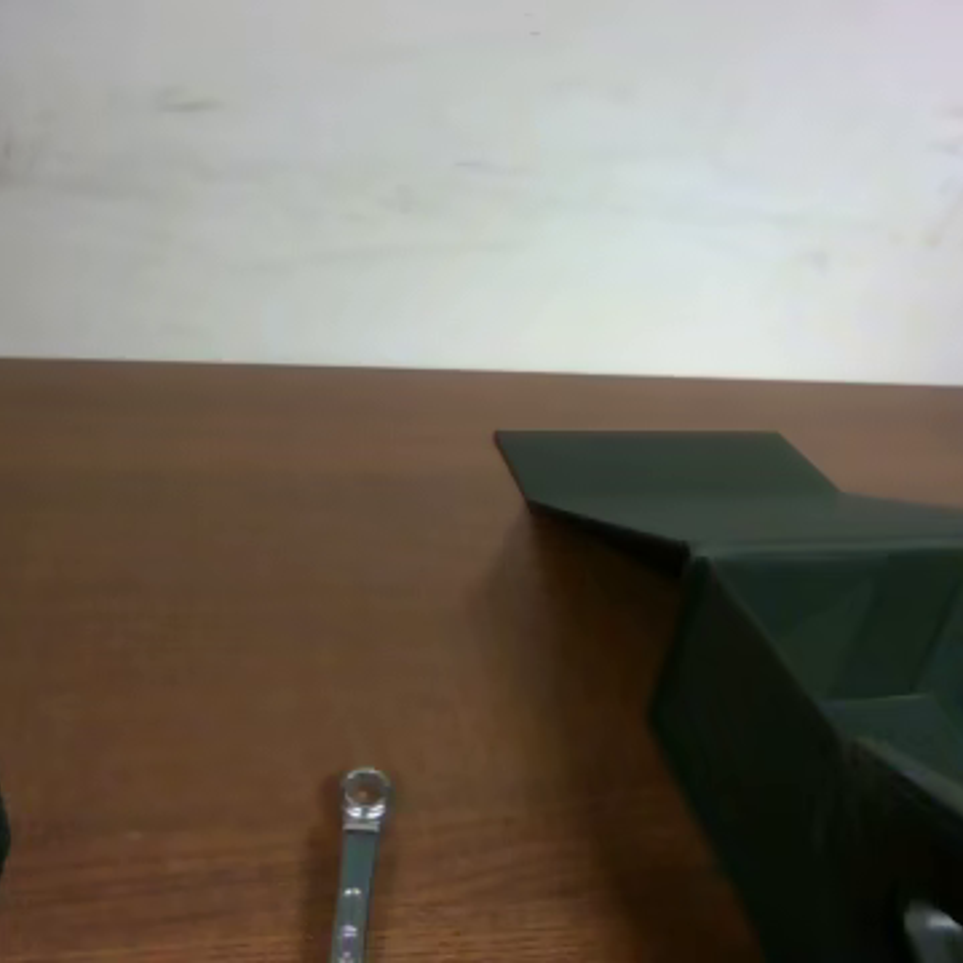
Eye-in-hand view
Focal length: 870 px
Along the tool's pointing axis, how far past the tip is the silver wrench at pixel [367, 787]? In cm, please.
15.7 cm.
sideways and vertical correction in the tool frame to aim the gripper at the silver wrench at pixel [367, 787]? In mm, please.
Move 18 mm left and 159 mm down.
